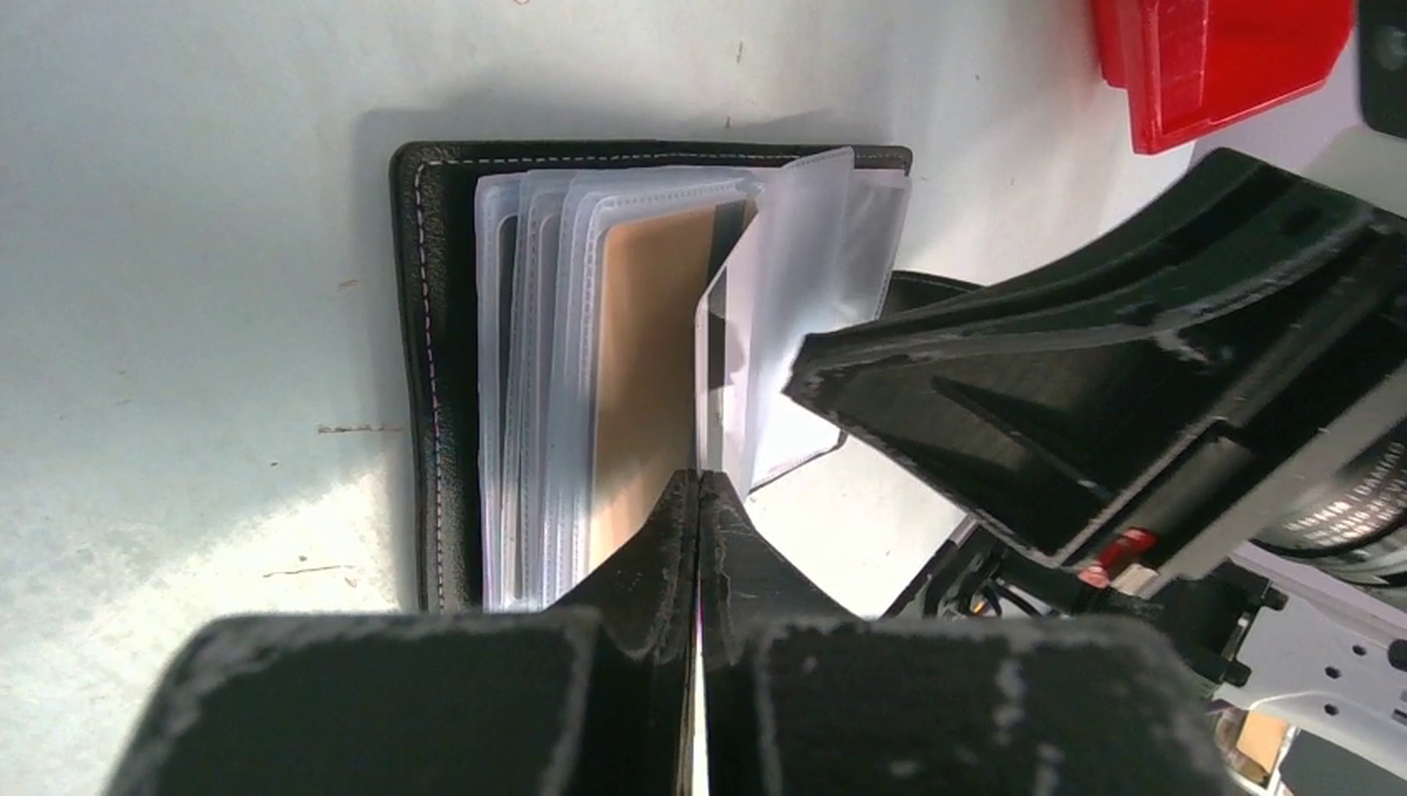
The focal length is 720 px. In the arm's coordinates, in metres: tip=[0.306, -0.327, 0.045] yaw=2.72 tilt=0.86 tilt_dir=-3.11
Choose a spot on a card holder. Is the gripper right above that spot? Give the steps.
Card holder: at (437, 166)
Going straight down, the gripper lands at: (660, 462)
Gap right in the image: about -0.031 m
Gap up in the image: about 0.066 m
Image right, in the arm's axes = (cos(yaw), sin(yaw)) = (cos(2.72), sin(2.72)) = (-0.912, 0.409)
Image up, in the arm's axes = (-sin(yaw), cos(yaw)) = (-0.409, -0.912)
Move = gap right * image right + gap up * image up = -0.031 * (-0.912, 0.409) + 0.066 * (-0.409, -0.912) = (0.001, -0.073) m
New position = tip + move = (0.306, -0.327) + (0.001, -0.073) = (0.307, -0.400) m
Distance to move = sqrt(0.001^2 + (-0.073)^2) = 0.073 m
Lined up (within 0.02 m)? 0.073 >= 0.02, so no
